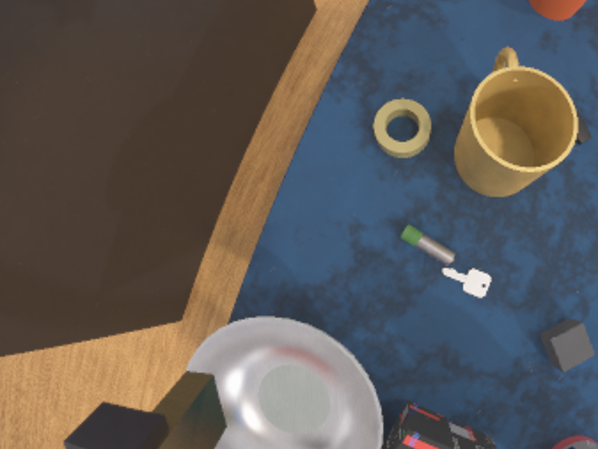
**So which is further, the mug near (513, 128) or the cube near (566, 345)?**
The mug is more distant.

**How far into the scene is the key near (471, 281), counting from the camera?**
Close to 35.3 centimeters.

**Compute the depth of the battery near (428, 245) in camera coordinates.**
The battery near (428, 245) sits about 35.5 centimeters away.

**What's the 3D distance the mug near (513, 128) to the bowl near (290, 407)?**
Somewhere around 34.0 centimeters.

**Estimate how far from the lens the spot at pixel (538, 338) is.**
Approximately 33.4 centimeters.

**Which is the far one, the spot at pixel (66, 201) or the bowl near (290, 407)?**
The spot at pixel (66, 201) is deeper.

